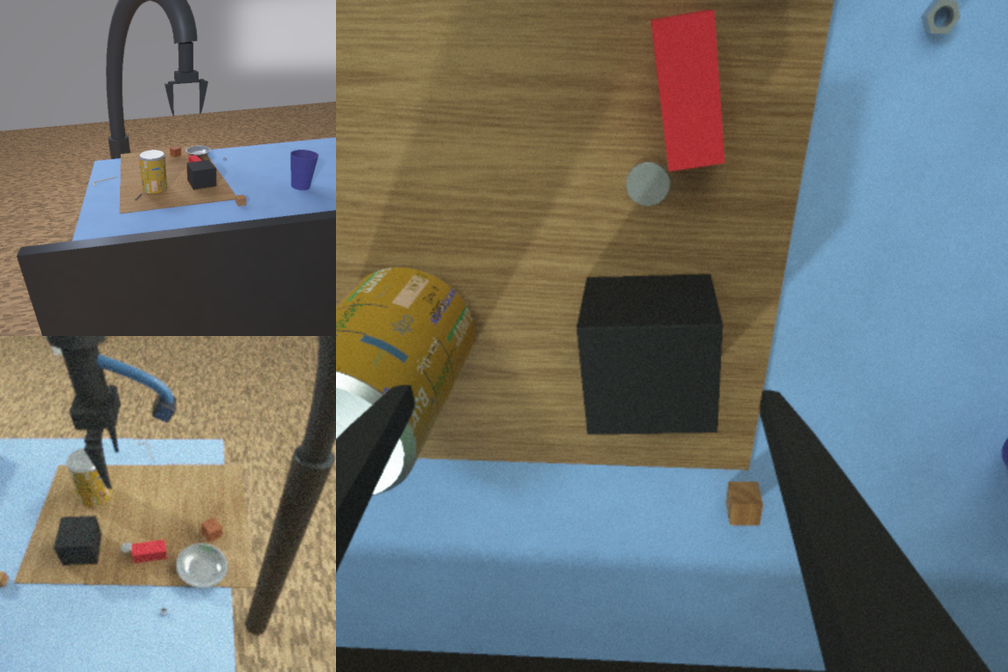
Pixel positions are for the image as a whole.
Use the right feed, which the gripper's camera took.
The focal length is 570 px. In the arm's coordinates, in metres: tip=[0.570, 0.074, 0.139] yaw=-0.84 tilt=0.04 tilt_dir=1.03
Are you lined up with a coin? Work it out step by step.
Coin: at (647, 184)
Spot straight below the gripper: (618, 174)
Offset right in the picture ≈ 0.016 m
Offset up in the picture ≈ -0.003 m
Picture right, in the arm's axes = (cos(yaw), sin(yaw)) = (cos(-0.84), sin(-0.84)) = (0.667, -0.745)
Picture up, in the arm's axes = (-sin(yaw), cos(yaw)) = (0.745, 0.667)
Move = offset right × picture right + offset up × picture up = 0.016 × (0.667, -0.745) + (-0.003) × (0.745, 0.667) = (0.008, -0.014) m
New position = tip + move = (0.570, 0.074) + (0.008, -0.014) = (0.578, 0.060) m
Distance to move = √(0.008² + (-0.014)²) = 0.016 m
Lined up (within 0.02 m)? 0.016 < 0.02, so yes
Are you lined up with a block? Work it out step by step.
Block: at (689, 89)
Spot straight below the gripper: (618, 174)
Offset right in the picture ≈ 0.032 m
Offset up in the picture ≈ 0.045 m
Picture right, in the arm's axes = (cos(yaw), sin(yaw)) = (cos(-0.84), sin(-0.84)) = (0.667, -0.745)
Picture up, in the arm's axes = (-sin(yaw), cos(yaw)) = (0.745, 0.667)
Move = offset right × picture right + offset up × picture up = 0.032 × (0.667, -0.745) + 0.045 × (0.745, 0.667) = (0.055, 0.006) m
New position = tip + move = (0.570, 0.074) + (0.055, 0.006) = (0.625, 0.080) m
Distance to move = √(0.055² + 0.006²) = 0.055 m
Lined up (within 0.02 m)? 0.055 ≥ 0.02, so no
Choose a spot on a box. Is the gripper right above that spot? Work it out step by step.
Box: at (650, 354)
Spot straight below the gripper: (618, 174)
Offset right in the picture ≈ 0.018 m
Offset up in the picture ≈ -0.073 m
Picture right, in the arm's axes = (cos(yaw), sin(yaw)) = (cos(-0.84), sin(-0.84)) = (0.667, -0.745)
Picture up, in the arm's axes = (-sin(yaw), cos(yaw)) = (0.745, 0.667)
Move = offset right × picture right + offset up × picture up = 0.018 × (0.667, -0.745) + (-0.073) × (0.745, 0.667) = (-0.042, -0.062) m
New position = tip + move = (0.570, 0.074) + (-0.042, -0.062) = (0.528, 0.012) m
Distance to move = √((-0.042)² + (-0.062)²) = 0.075 m
Lined up (within 0.02 m)? 0.075 ≥ 0.02, so no
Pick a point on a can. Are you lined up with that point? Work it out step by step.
Can: at (360, 367)
Spot straight below the gripper: (618, 174)
Offset right in the picture ≈ -0.105 m
Offset up in the picture ≈ -0.056 m
Picture right, in the arm's axes = (cos(yaw), sin(yaw)) = (cos(-0.84), sin(-0.84)) = (0.667, -0.745)
Picture up, in the arm's axes = (-sin(yaw), cos(yaw)) = (0.745, 0.667)
Move = offset right × picture right + offset up × picture up = -0.105 × (0.667, -0.745) + (-0.056) × (0.745, 0.667) = (-0.112, 0.041) m
New position = tip + move = (0.570, 0.074) + (-0.112, 0.041) = (0.458, 0.115) m
Distance to move = √((-0.112)² + 0.041²) = 0.119 m
Lined up (within 0.02 m)? 0.119 ≥ 0.02, so no
